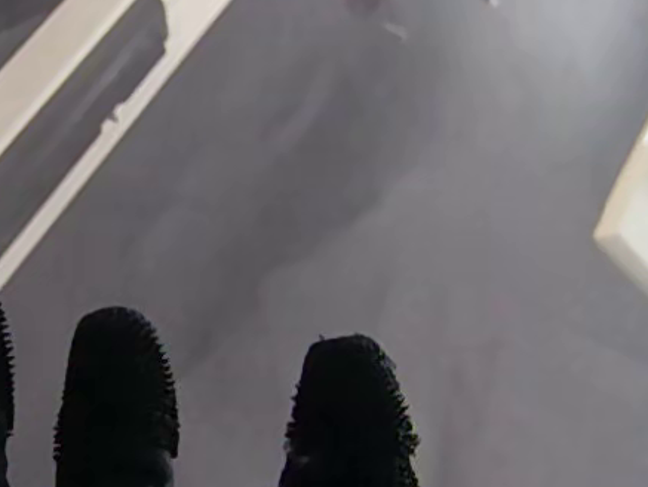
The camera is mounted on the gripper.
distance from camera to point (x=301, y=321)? 67.2 centimetres
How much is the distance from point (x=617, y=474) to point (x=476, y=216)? 27.4 centimetres
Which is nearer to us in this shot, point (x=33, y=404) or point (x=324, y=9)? Point (x=33, y=404)
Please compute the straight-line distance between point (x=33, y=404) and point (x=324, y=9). 44.6 centimetres
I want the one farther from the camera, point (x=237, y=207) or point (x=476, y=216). Point (x=476, y=216)
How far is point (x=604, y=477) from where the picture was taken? 82.8 centimetres
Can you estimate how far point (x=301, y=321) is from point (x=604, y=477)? 34.7 centimetres
